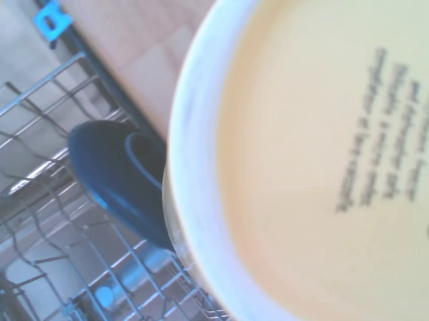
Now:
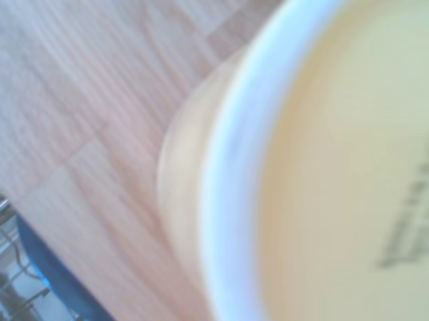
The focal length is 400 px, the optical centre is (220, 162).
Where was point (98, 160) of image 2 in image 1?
[184, 45]
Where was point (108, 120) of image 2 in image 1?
[193, 16]
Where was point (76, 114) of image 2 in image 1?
[170, 9]
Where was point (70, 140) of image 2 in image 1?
[164, 28]
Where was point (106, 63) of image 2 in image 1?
out of view
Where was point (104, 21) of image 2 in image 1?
out of view
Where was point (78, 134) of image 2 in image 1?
[170, 24]
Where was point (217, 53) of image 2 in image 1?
out of view
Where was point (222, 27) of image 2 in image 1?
out of view
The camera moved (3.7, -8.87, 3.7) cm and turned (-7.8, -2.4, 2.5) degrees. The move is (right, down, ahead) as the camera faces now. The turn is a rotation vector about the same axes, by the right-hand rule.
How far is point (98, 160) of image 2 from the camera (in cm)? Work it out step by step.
Match in image 1: (184, 45)
Lens distortion: small
With the camera's turn undone = (184, 45) rotated by (7.8, 2.4, -2.5) degrees = (193, -15)
Shift in y = -15 − 160 = -175 px
Pixels from centre = -15 − 162 = -177 px
Depth = (focal length × move down − pixels from centre × move ahead) / shift = (400 × (-8.87) − (-177) × 3.7) / (-175) = (-3548 − (-654.9)) / (-175) = -2893.1 / (-175) = 16.5 cm
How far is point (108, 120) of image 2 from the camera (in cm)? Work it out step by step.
Match in image 1: (193, 16)
Lens distortion: small
With the camera's turn undone = (193, 16) rotated by (7.8, 2.4, -2.5) degrees = (201, -48)
Shift in y = -48 − 120 = -168 px
Pixels from centre = -48 − 162 = -210 px
Depth = (focal length × move down − pixels from centre × move ahead) / shift = (400 × (-8.87) − (-210) × 3.7) / (-168) = (-3548 − (-777)) / (-168) = -2771 / (-168) = 16.5 cm
